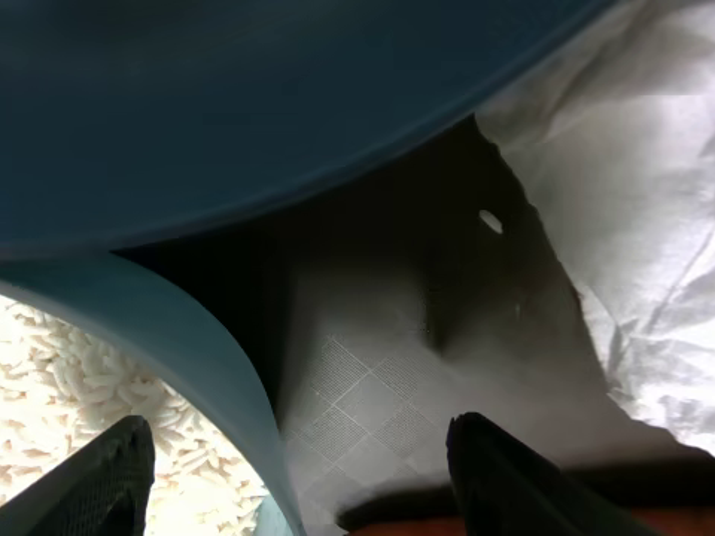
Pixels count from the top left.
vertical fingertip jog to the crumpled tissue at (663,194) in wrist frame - 5.0cm up
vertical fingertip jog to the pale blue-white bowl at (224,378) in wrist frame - 2.1cm up
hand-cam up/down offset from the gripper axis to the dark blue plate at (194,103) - 6.3cm up
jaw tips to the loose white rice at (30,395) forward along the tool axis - 1.3cm
